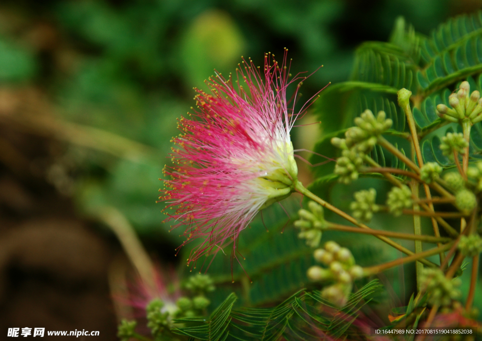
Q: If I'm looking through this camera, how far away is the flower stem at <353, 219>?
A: 0.095 metres.
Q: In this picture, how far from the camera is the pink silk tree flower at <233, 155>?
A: 0.112 metres.
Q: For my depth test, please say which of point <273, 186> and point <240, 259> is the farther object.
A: Point <240, 259>.
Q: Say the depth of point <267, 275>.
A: 0.133 metres.
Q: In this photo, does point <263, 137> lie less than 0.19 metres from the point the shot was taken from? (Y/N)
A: Y.
